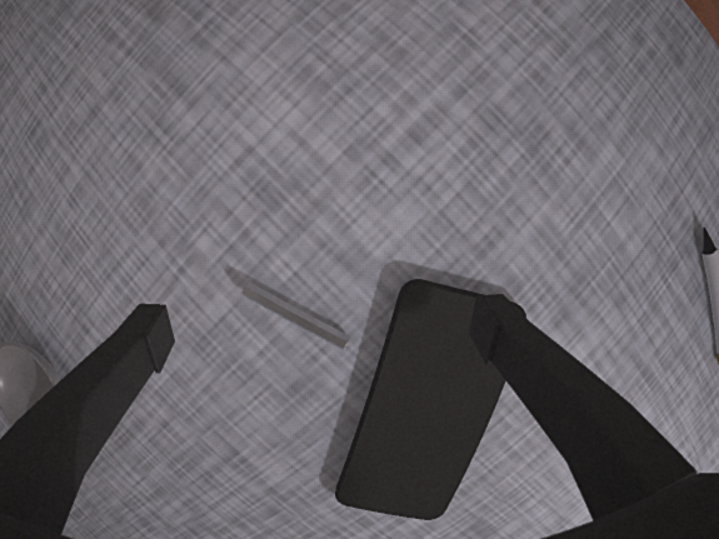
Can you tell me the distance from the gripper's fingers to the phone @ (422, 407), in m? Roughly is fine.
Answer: 0.13 m
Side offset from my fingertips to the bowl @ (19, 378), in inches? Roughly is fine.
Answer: left by 10 in
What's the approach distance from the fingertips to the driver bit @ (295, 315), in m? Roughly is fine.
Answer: 0.08 m
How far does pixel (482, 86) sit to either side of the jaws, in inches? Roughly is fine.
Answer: right by 4 in
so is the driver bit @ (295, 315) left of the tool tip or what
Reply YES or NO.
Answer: YES
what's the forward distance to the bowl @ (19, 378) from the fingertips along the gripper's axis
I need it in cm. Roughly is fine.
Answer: 9 cm
